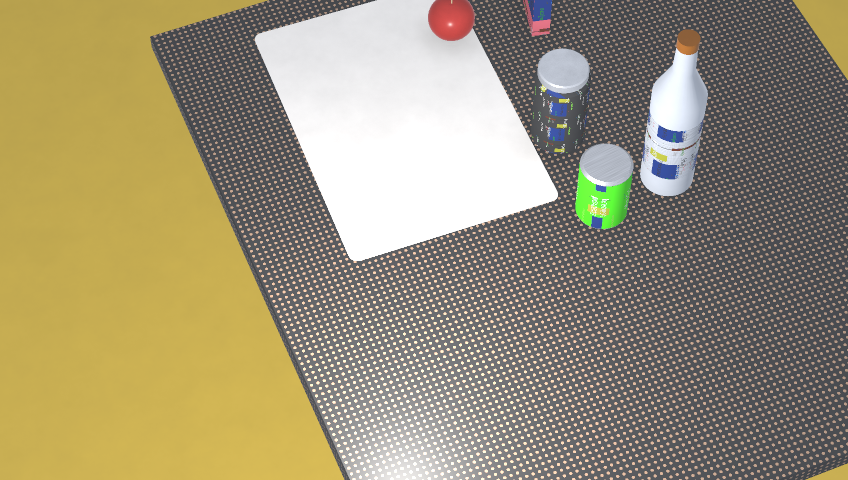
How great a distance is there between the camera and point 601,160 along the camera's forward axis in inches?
111.61

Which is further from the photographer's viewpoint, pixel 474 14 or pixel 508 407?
pixel 474 14

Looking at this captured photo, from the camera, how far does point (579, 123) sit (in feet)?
9.618

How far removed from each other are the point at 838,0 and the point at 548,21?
1.109m

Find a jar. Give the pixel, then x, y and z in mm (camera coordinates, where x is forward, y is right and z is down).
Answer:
(560, 101), at (2875, 191, -194)

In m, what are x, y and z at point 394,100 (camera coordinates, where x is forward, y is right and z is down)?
(3.036, -0.044, -0.206)

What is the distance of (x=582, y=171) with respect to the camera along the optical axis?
9.278ft

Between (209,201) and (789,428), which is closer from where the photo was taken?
(789,428)

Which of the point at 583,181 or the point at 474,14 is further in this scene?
the point at 474,14

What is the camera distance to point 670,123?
9.198 feet

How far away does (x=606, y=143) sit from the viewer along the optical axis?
9.372ft

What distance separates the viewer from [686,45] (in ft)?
8.873

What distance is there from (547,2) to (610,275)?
45.2 centimetres

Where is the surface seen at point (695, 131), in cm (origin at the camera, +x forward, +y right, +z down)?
(282.8, 37.4, -14.9)

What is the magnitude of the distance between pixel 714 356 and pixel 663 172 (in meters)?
0.282

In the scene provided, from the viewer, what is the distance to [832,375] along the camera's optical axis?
276.5cm

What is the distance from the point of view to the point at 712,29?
3.117 m

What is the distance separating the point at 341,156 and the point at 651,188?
44.9cm
